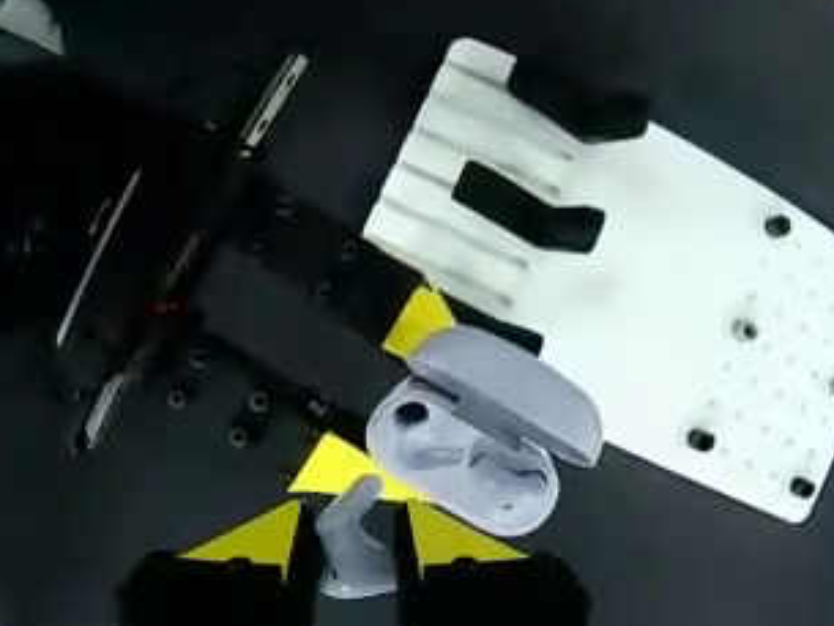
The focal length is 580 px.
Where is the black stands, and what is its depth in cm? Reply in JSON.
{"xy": [523, 209], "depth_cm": 25.2}
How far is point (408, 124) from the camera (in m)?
0.287
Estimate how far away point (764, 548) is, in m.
0.252
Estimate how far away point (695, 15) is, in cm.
27.3
